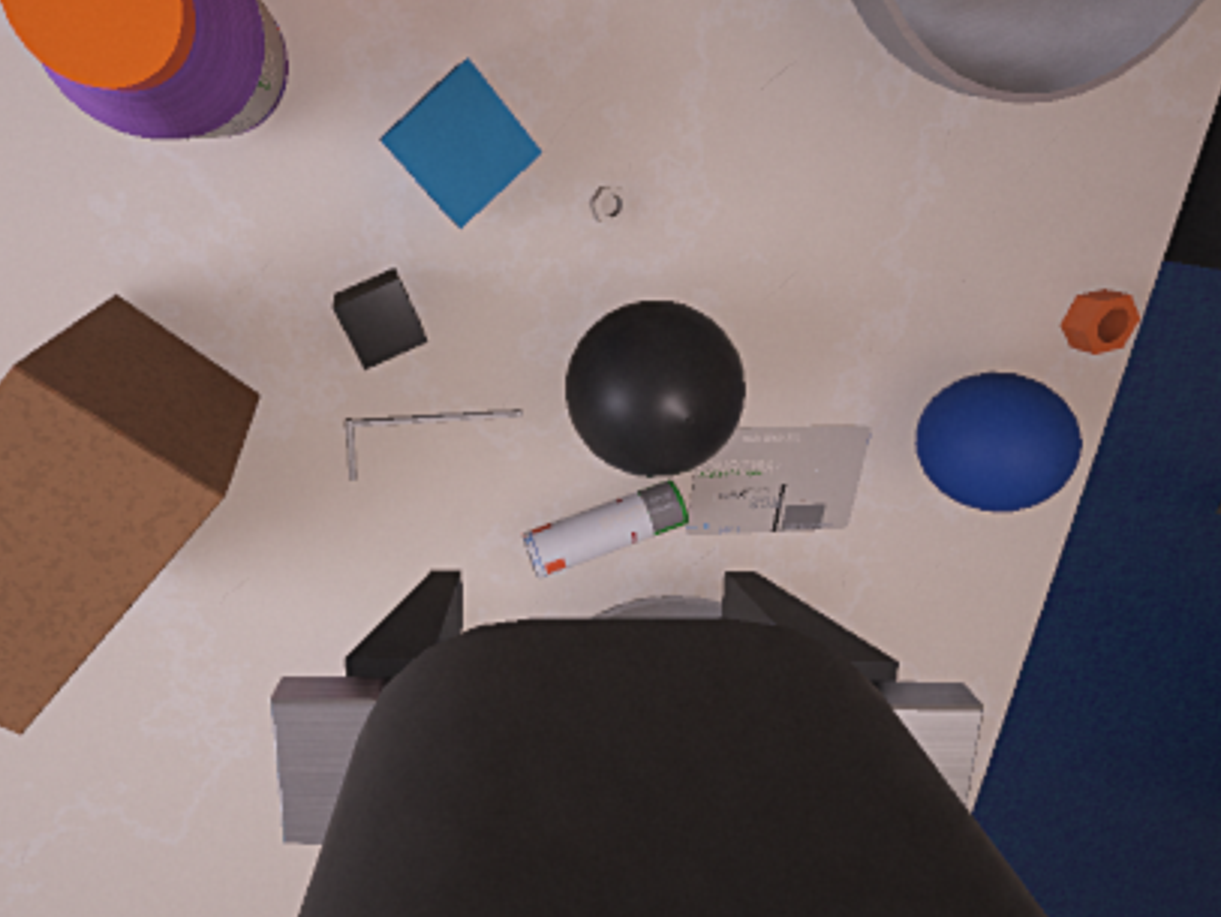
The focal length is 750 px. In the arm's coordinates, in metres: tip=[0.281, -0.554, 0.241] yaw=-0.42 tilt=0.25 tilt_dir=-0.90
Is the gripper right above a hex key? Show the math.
Hex key: at (413, 419)
Spot straight below the gripper: (472, 362)
Offset right in the picture ≈ -0.024 m
Offset up in the picture ≈ -0.022 m
Picture right, in the arm's axes = (cos(yaw), sin(yaw)) = (cos(-0.42), sin(-0.42)) = (0.913, -0.408)
Picture up, in the arm's axes = (-sin(yaw), cos(yaw)) = (0.408, 0.913)
Move = offset right * picture right + offset up * picture up = -0.024 * (0.913, -0.408) + (-0.022) * (0.408, 0.913) = (-0.031, -0.010) m
New position = tip + move = (0.281, -0.554) + (-0.031, -0.010) = (0.250, -0.564) m
Distance to move = sqrt((-0.031)^2 + (-0.010)^2) = 0.033 m
Lined up (within 0.02 m)? 0.033 >= 0.02, so no
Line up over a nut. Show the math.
Nut: at (621, 205)
Spot straight below the gripper: (472, 362)
Offset right in the picture ≈ 0.058 m
Offset up in the picture ≈ 0.060 m
Picture right, in the arm's axes = (cos(yaw), sin(yaw)) = (cos(-0.42), sin(-0.42)) = (0.913, -0.408)
Picture up, in the arm's axes = (-sin(yaw), cos(yaw)) = (0.408, 0.913)
Move = offset right * picture right + offset up * picture up = 0.058 * (0.913, -0.408) + 0.060 * (0.408, 0.913) = (0.077, 0.031) m
New position = tip + move = (0.281, -0.554) + (0.077, 0.031) = (0.358, -0.523) m
Distance to move = sqrt(0.077^2 + 0.031^2) = 0.083 m
Already lined up (within 0.02 m)? 0.083 >= 0.02, so no
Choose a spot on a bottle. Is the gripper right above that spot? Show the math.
Bottle: at (142, 19)
Spot straight below the gripper: (472, 362)
Offset right in the picture ≈ -0.076 m
Offset up in the picture ≈ 0.105 m
Picture right, in the arm's axes = (cos(yaw), sin(yaw)) = (cos(-0.42), sin(-0.42)) = (0.913, -0.408)
Picture up, in the arm's axes = (-sin(yaw), cos(yaw)) = (0.408, 0.913)
Move = offset right * picture right + offset up * picture up = -0.076 * (0.913, -0.408) + 0.105 * (0.408, 0.913) = (-0.027, 0.127) m
New position = tip + move = (0.281, -0.554) + (-0.027, 0.127) = (0.254, -0.427) m
Distance to move = sqrt((-0.027)^2 + 0.127^2) = 0.130 m
Lined up (within 0.02 m)? 0.130 >= 0.02, so no
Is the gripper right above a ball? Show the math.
Ball: at (654, 389)
Spot straight below the gripper: (472, 362)
Offset right in the picture ≈ 0.052 m
Offset up in the picture ≈ 0.006 m (measured in the arm's xy plane; from this camera angle, the point appears below the landing spot)
Picture right, in the arm's axes = (cos(yaw), sin(yaw)) = (cos(-0.42), sin(-0.42)) = (0.913, -0.408)
Picture up, in the arm's axes = (-sin(yaw), cos(yaw)) = (0.408, 0.913)
Move = offset right * picture right + offset up * picture up = 0.052 * (0.913, -0.408) + 0.006 * (0.408, 0.913) = (0.050, -0.016) m
New position = tip + move = (0.281, -0.554) + (0.050, -0.016) = (0.331, -0.570) m
Distance to move = sqrt(0.050^2 + (-0.016)^2) = 0.052 m
Lined up (within 0.02 m)? 0.052 >= 0.02, so no
